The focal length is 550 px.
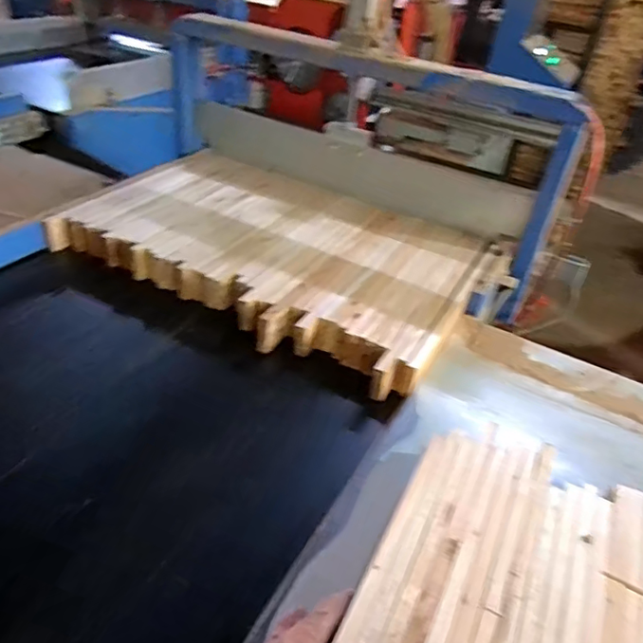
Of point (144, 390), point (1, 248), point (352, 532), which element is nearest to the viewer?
point (352, 532)

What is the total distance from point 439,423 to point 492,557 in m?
0.263

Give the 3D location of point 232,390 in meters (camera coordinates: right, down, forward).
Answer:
(-0.144, 0.112, 0.893)

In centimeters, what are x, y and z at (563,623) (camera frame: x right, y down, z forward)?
(23.7, 29.5, 53.8)

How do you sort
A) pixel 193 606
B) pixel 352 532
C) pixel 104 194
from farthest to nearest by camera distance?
pixel 104 194
pixel 352 532
pixel 193 606

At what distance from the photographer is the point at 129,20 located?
8.167ft

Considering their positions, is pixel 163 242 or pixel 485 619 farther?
pixel 163 242

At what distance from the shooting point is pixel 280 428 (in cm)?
81.7

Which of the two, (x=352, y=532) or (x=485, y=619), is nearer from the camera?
(x=485, y=619)

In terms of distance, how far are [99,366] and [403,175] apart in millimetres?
778

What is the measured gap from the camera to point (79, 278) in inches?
41.71

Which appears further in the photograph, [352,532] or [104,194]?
[104,194]

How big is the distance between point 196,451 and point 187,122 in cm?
99.3

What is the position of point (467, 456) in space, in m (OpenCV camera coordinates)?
(0.185, 0.171, 0.697)

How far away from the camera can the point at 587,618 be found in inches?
21.44

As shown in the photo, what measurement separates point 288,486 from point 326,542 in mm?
89

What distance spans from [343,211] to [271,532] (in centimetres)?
78.9

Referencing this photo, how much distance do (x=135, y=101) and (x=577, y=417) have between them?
186.7 centimetres

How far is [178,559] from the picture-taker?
0.625 metres

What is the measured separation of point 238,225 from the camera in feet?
3.783

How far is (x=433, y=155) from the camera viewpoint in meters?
2.397

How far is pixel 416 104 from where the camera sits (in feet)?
7.592

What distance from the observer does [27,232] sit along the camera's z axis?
1.079m
